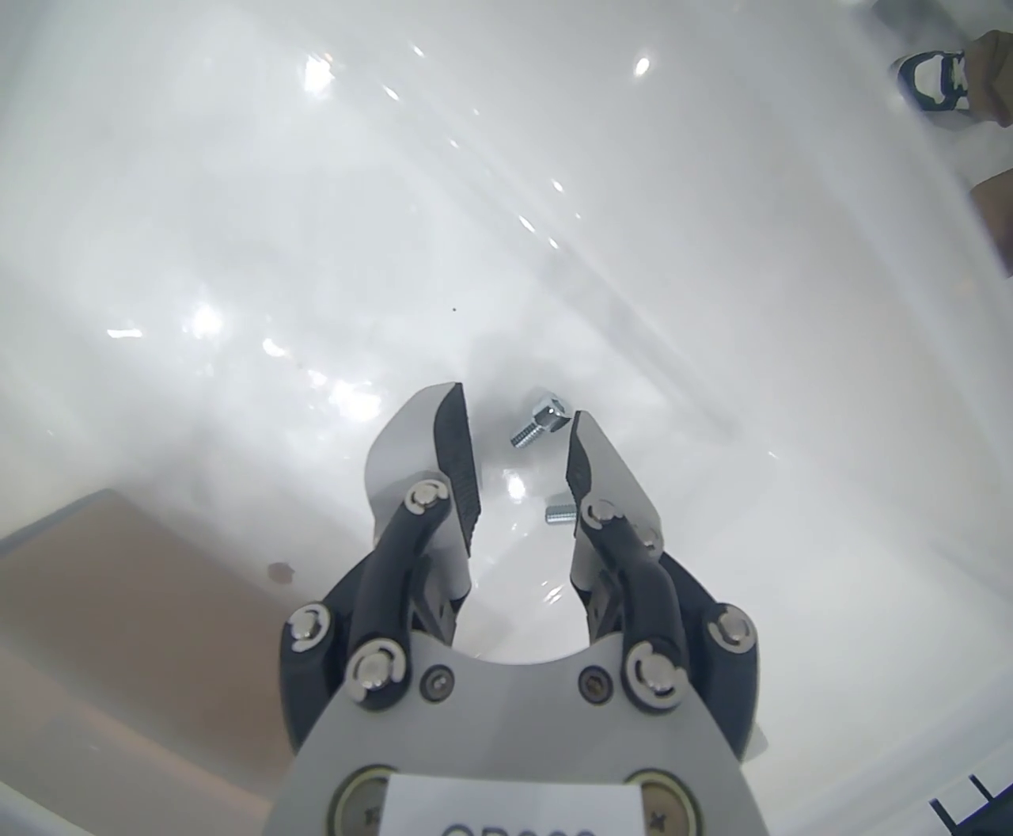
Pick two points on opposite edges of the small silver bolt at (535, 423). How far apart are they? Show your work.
Real size ≈ 2.4 cm
Edges: (510, 441), (565, 403)
Size in the image = √((565 - 510)² + (441 - 403)²) = 67 px
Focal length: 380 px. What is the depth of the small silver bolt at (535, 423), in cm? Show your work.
Distance = focal length · real size / size in the image = 380 · 2.4 / 67 = 13.6 cm
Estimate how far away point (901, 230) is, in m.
0.12
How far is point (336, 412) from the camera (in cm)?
13.7
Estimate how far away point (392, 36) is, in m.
0.10
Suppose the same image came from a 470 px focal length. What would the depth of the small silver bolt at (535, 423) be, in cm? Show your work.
Distance = focal length · real size / size in the image = 470 · 2.4 / 67 = 16.8 cm
